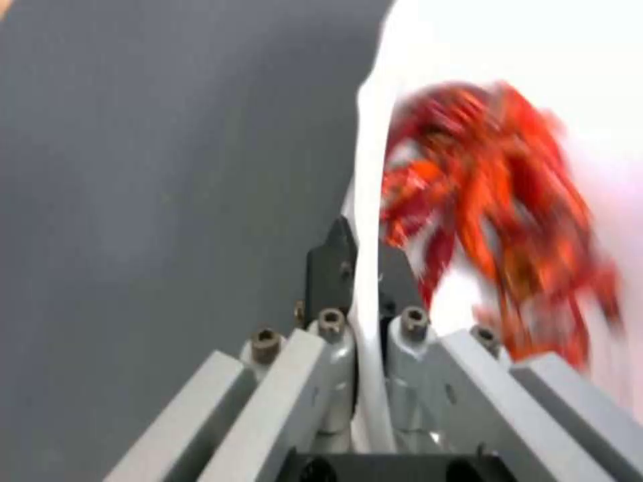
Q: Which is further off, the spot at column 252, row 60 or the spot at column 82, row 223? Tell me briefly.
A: That would be the spot at column 252, row 60.
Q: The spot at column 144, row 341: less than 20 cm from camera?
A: Yes.
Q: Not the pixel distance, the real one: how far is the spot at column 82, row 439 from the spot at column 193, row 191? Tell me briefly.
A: It comes to 9.0 cm.
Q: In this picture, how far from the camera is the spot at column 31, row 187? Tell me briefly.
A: It's about 14.0 cm away.
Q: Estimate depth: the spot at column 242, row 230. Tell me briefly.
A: Roughly 16.5 cm.
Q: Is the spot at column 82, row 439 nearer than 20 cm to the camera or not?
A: Yes.
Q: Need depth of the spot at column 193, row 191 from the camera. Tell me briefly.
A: That's 16.2 cm.
